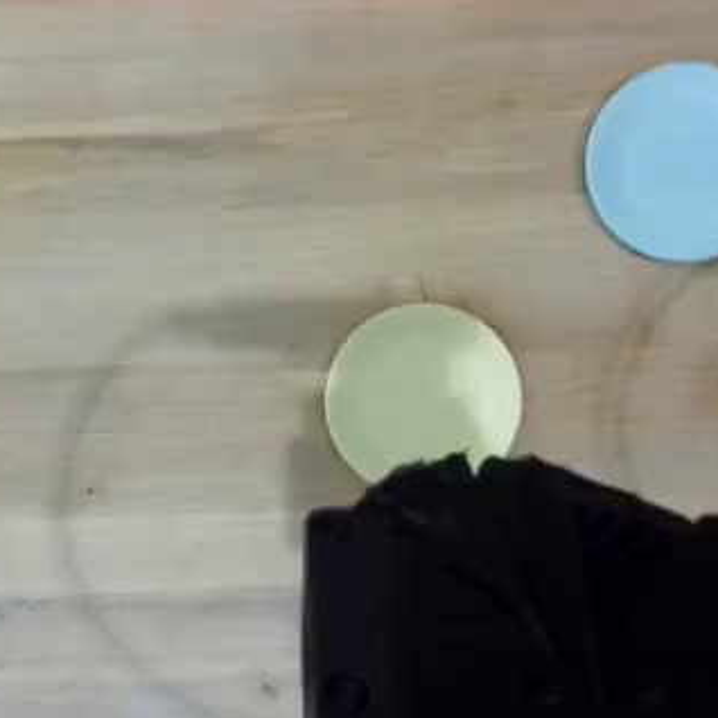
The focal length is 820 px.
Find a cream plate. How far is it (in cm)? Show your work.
Location: (423, 389)
Opposite edges: (324, 404), (518, 372)
Apparent size = √((518 - 324)² + (404 - 372)²) = 197 px
True size ≈ 11.6 cm
Distance = focal length × true size / apparent size = 820 × 11.6 / 197 = 48.3 cm
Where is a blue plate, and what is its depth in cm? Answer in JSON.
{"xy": [685, 161], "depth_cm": 47.9}
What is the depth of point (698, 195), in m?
0.479
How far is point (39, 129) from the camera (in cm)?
48.9
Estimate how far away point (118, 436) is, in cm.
49.5
